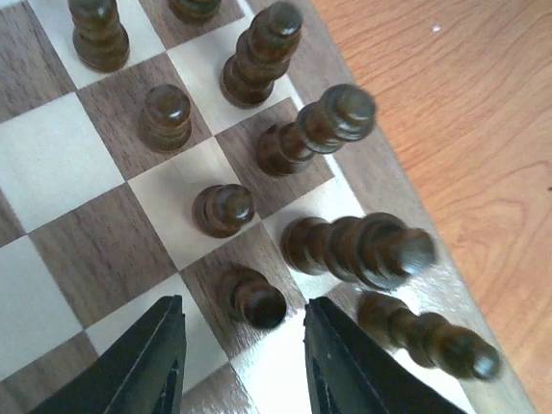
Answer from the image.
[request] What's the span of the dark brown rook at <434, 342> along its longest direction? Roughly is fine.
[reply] About 0.04 m.
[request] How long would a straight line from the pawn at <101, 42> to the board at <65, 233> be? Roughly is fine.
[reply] Close to 0.05 m.
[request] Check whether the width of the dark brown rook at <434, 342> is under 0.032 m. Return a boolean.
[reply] true
